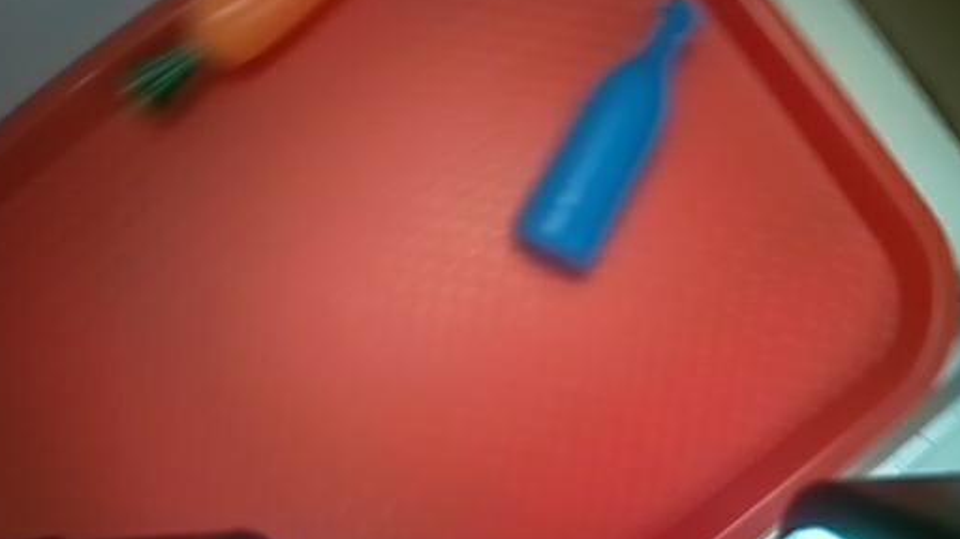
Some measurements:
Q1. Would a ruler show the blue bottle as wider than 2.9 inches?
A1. no

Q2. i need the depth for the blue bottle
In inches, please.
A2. roughly 9.1 inches

